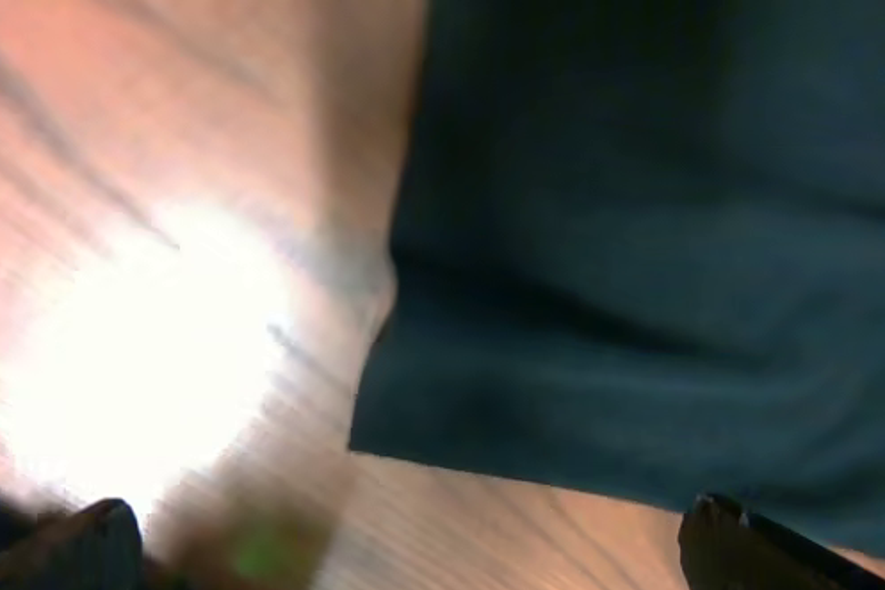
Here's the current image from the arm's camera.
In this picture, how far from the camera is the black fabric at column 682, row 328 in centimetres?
26.5

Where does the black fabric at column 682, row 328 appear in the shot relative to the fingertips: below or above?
above

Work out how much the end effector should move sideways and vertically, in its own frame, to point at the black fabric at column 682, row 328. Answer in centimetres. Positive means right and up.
(+12.5, -4.7)

